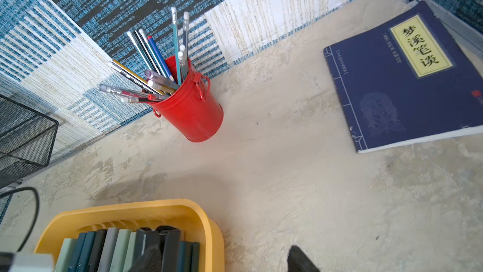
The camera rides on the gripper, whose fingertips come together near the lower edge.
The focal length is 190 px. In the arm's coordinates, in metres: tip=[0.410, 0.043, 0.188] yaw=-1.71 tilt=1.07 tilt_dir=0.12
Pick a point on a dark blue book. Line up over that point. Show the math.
Dark blue book: at (414, 93)
Spot straight below the gripper: (286, 271)
Offset right in the image ≈ 0.186 m
Offset up in the image ≈ 0.174 m
Image right, in the arm's axes = (cos(yaw), sin(yaw)) = (cos(-1.71), sin(-1.71)) = (-0.139, -0.990)
Image up, in the arm's axes = (-sin(yaw), cos(yaw)) = (0.990, -0.139)
Move = offset right * image right + offset up * image up = 0.186 * (-0.139, -0.990) + 0.174 * (0.990, -0.139) = (0.146, -0.208) m
New position = tip + move = (0.410, 0.043) + (0.146, -0.208) = (0.556, -0.165) m
Length of the move = sqrt(0.146^2 + (-0.208)^2) = 0.254 m
Already lined up (within 0.02 m)? 0.254 >= 0.02, so no
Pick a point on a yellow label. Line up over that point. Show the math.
Yellow label: at (428, 59)
Spot straight below the gripper: (286, 271)
Offset right in the image ≈ 0.213 m
Offset up in the image ≈ 0.215 m
Image right, in the arm's axes = (cos(yaw), sin(yaw)) = (cos(-1.71), sin(-1.71)) = (-0.139, -0.990)
Image up, in the arm's axes = (-sin(yaw), cos(yaw)) = (0.990, -0.139)
Move = offset right * image right + offset up * image up = 0.213 * (-0.139, -0.990) + 0.215 * (0.990, -0.139) = (0.183, -0.241) m
New position = tip + move = (0.410, 0.043) + (0.183, -0.241) = (0.593, -0.198) m
Length of the move = sqrt(0.183^2 + (-0.241)^2) = 0.303 m
Already lined up (within 0.02 m)? 0.303 >= 0.02, so no
